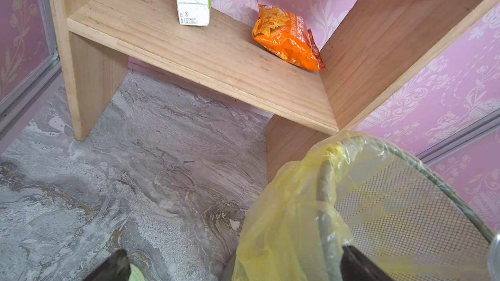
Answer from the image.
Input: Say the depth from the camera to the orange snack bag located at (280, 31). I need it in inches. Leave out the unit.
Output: 13.9
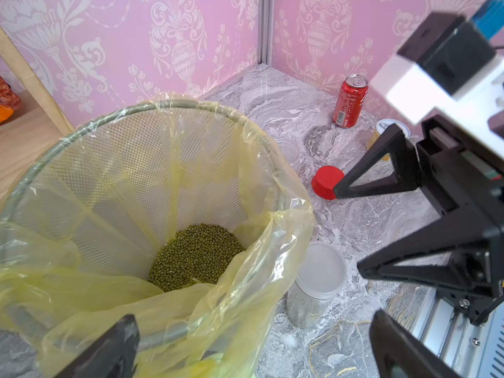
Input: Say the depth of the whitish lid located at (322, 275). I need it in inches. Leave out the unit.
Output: 9.8
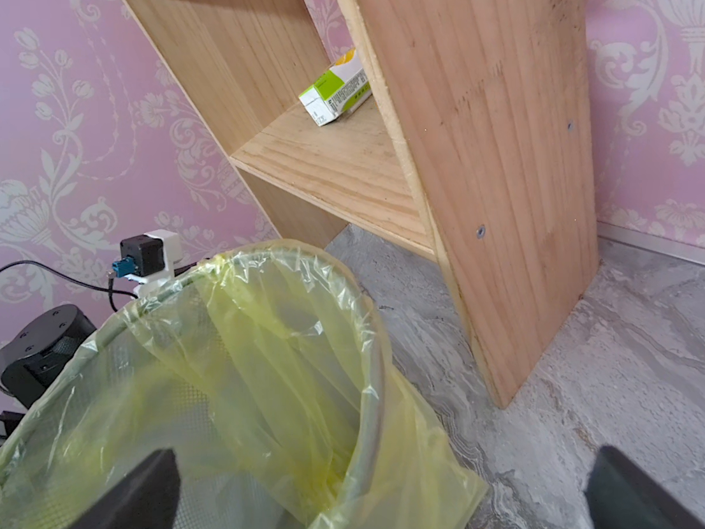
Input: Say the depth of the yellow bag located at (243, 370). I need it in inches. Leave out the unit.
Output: 13.1
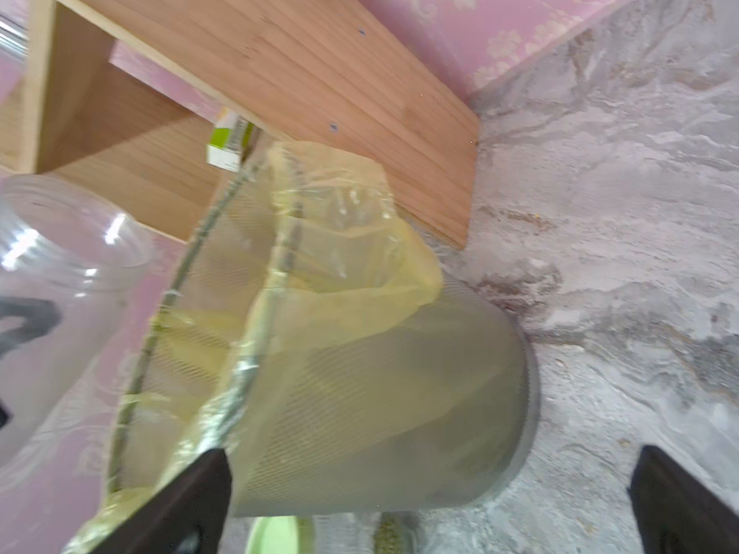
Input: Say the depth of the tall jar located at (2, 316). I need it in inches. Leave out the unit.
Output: 6.6
